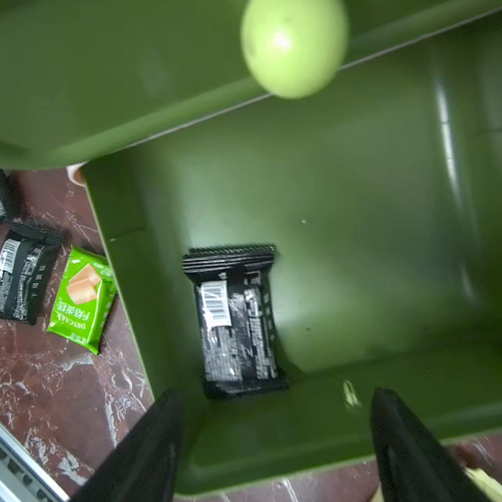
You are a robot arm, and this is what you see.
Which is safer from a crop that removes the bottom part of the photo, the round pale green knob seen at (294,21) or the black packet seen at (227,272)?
the round pale green knob
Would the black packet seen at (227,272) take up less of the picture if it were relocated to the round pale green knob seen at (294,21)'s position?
no
